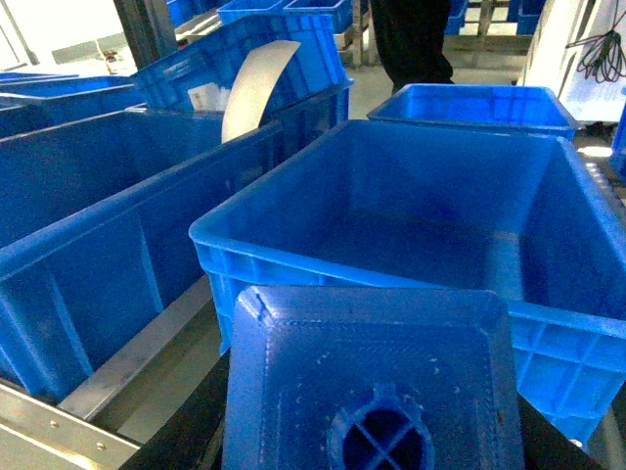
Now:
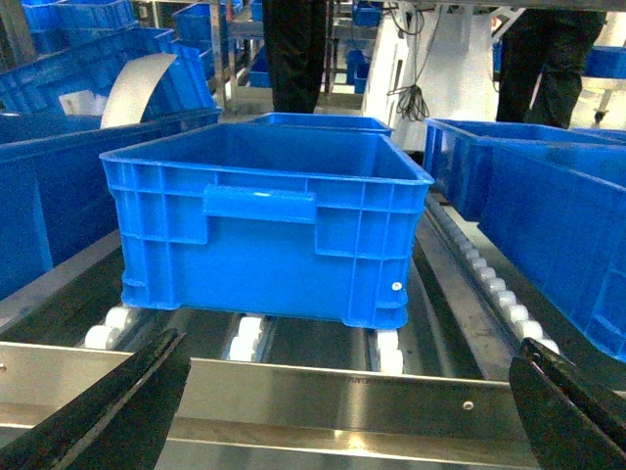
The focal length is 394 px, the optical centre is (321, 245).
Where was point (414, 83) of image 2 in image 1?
[611, 29]
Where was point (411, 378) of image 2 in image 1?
out of view
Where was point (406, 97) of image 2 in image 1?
[595, 50]
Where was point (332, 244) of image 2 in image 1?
hidden
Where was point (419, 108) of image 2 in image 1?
[612, 63]
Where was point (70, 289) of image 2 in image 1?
[174, 345]
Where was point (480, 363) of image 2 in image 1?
out of view
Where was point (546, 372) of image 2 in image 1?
on the gripper
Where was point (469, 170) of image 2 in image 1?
out of view
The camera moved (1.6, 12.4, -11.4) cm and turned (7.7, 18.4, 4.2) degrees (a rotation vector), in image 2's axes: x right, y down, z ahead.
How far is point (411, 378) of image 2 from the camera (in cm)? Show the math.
In image 1: out of view, so can't triangulate
Depth by eye ≈ 32.7 cm
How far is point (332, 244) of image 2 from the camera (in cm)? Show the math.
In image 1: hidden, so can't triangulate
Depth by eye ≈ 38.7 cm
